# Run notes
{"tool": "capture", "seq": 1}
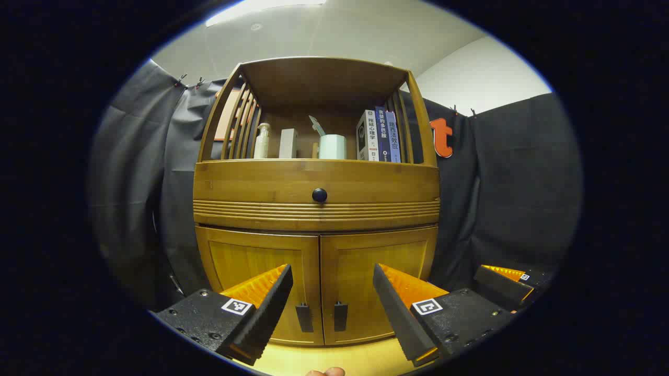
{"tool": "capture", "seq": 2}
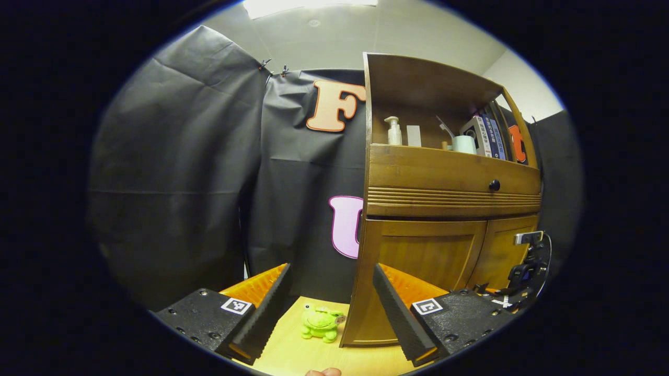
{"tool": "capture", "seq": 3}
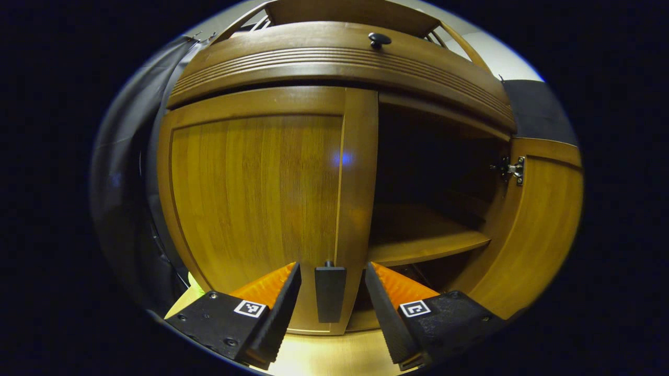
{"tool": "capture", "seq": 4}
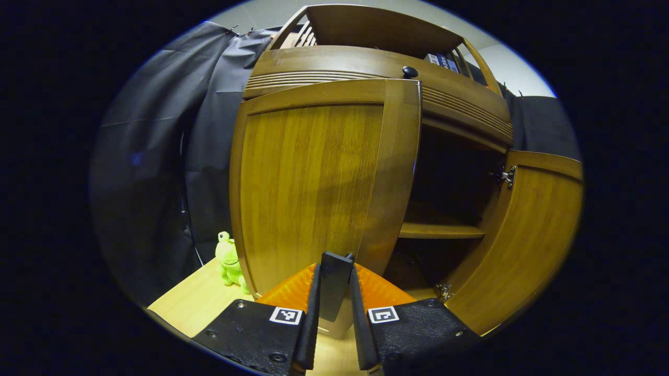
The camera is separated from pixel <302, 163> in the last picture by 17.4cm.
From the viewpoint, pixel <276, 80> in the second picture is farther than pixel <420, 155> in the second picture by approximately 37.9cm.
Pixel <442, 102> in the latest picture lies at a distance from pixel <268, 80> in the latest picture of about 27.7cm.
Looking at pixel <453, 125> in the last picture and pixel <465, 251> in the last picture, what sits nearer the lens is pixel <453, 125> in the last picture.
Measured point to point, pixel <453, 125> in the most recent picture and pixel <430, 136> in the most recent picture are 8.3cm apart.
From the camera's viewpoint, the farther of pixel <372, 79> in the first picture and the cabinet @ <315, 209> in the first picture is pixel <372, 79> in the first picture.
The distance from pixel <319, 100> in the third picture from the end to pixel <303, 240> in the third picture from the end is 70.7cm.
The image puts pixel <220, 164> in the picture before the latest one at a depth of 13.6cm.
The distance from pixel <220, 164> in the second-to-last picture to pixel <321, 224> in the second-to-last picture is 12.3cm.
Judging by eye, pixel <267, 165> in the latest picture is 20.5cm from the camera.
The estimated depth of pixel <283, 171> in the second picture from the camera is 58.8cm.
